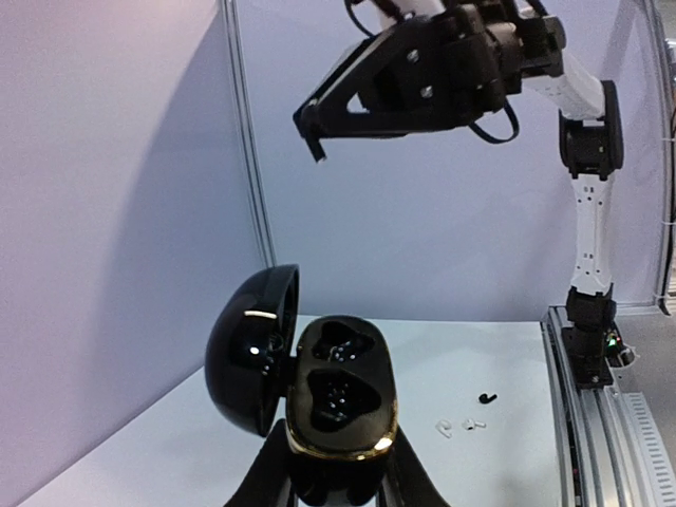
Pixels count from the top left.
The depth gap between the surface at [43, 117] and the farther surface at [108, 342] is 11.9 cm.
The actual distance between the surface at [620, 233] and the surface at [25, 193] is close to 113.7 cm.
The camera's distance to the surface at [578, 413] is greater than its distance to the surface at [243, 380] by 33.7 cm.
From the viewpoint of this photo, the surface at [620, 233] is 62.8 cm away.
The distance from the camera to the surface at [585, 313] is 48.8 cm.
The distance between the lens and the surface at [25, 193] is 41.1 cm.
